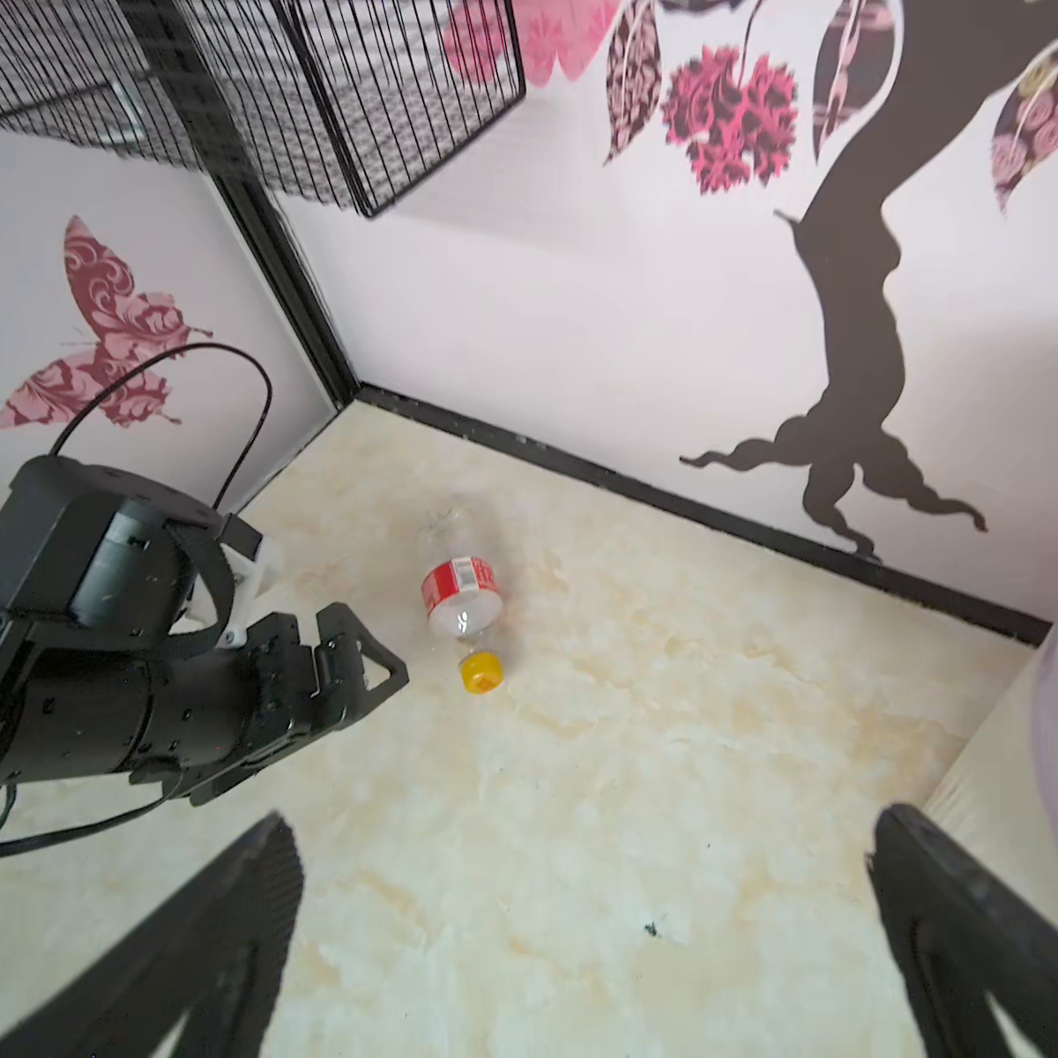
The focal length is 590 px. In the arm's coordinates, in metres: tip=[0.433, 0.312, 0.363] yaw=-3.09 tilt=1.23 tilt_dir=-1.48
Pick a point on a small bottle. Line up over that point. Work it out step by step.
Small bottle: at (458, 589)
Where the gripper would land: (655, 1040)
Offset right in the image ≈ -0.136 m
Offset up in the image ≈ 0.253 m
Image right, in the arm's axes = (cos(yaw), sin(yaw)) = (cos(-3.09), sin(-3.09)) = (-0.999, -0.052)
Image up, in the arm's axes = (-sin(yaw), cos(yaw)) = (0.052, -0.999)
Move = offset right × image right + offset up × image up = -0.136 × (-0.999, -0.052) + 0.253 × (0.052, -0.999) = (0.149, -0.246) m
Target = tip + move = (0.433, 0.312) + (0.149, -0.246) = (0.582, 0.066) m
Distance to move = √(0.149² + (-0.246)²) = 0.288 m
Lined up before the move (within 0.02 m)? 0.288 ≥ 0.02, so no
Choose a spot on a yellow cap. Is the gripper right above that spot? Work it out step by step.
Yellow cap: at (481, 670)
Where the gripper would land: (655, 1040)
Offset right in the image ≈ -0.116 m
Offset up in the image ≈ 0.198 m
Image right, in the arm's axes = (cos(yaw), sin(yaw)) = (cos(-3.09), sin(-3.09)) = (-0.999, -0.052)
Image up, in the arm's axes = (-sin(yaw), cos(yaw)) = (0.052, -0.999)
Move = offset right × image right + offset up × image up = -0.116 × (-0.999, -0.052) + 0.198 × (0.052, -0.999) = (0.126, -0.192) m
Target = tip + move = (0.433, 0.312) + (0.126, -0.192) = (0.559, 0.120) m
Distance to move = √(0.126² + (-0.192)²) = 0.230 m
Lined up (within 0.02 m)? 0.230 ≥ 0.02, so no
